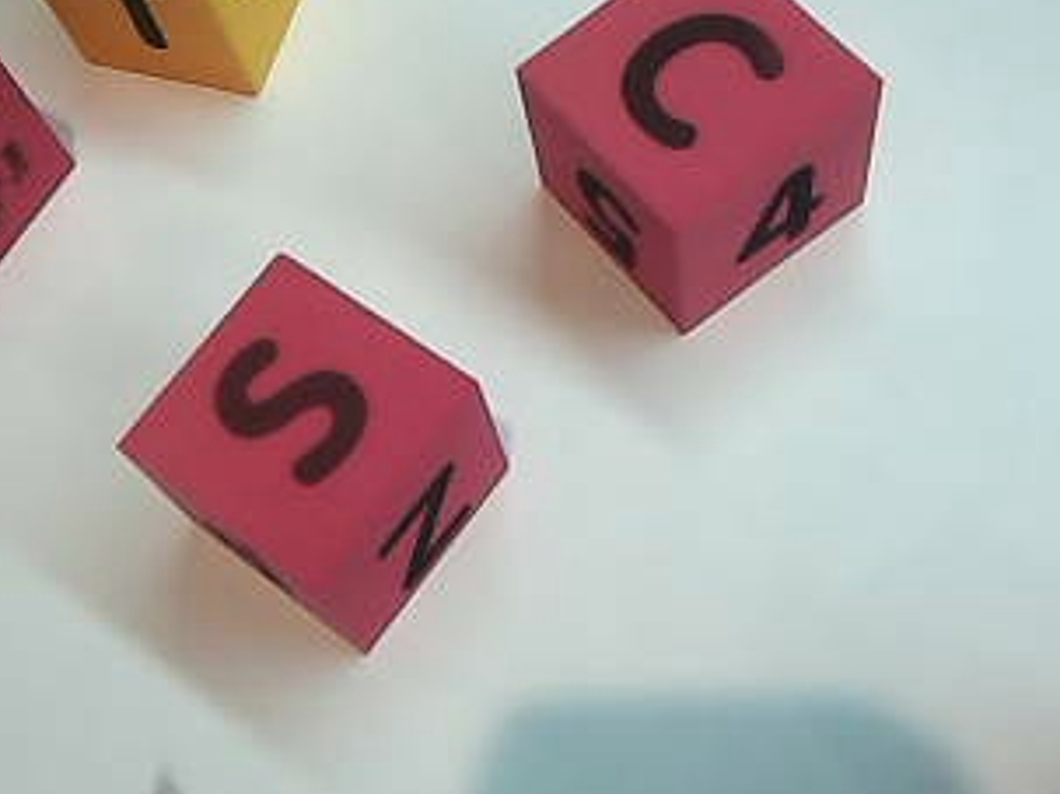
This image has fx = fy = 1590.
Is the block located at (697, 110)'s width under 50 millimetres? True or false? False.
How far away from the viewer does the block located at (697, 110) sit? About 0.310 metres.
